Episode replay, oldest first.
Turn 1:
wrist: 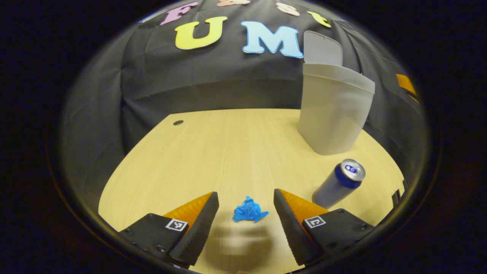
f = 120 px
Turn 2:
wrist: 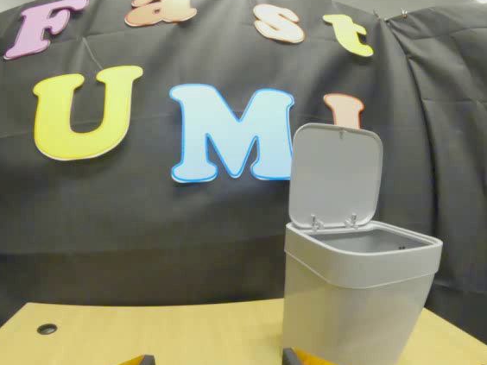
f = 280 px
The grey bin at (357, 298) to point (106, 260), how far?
About 64.3 centimetres.

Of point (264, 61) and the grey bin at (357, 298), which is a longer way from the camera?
Point (264, 61) is the more distant one.

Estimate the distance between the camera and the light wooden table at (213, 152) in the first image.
I'd say 36.0 centimetres.

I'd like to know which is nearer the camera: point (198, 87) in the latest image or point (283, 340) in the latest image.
Point (283, 340) in the latest image is closest.

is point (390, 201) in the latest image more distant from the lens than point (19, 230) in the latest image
Yes

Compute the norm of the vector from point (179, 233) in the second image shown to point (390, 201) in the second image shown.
72.7 centimetres

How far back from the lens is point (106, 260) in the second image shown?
It's 66.3 centimetres away.

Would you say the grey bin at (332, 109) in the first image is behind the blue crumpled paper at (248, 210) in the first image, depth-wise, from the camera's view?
Yes

